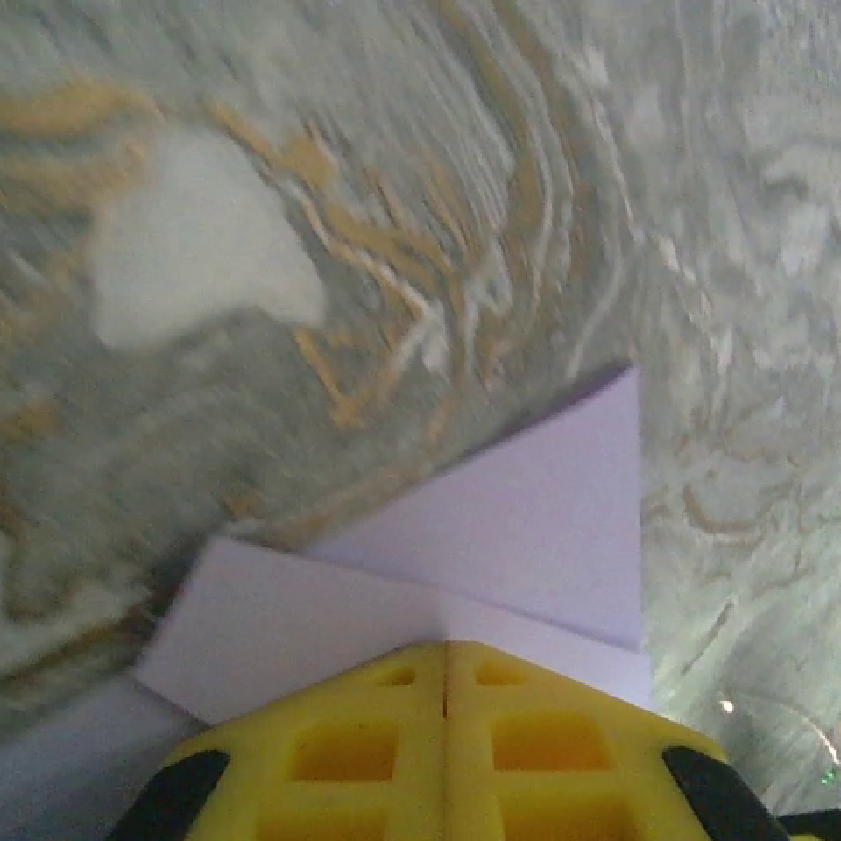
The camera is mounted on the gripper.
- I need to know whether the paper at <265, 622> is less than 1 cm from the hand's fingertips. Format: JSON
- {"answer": false}
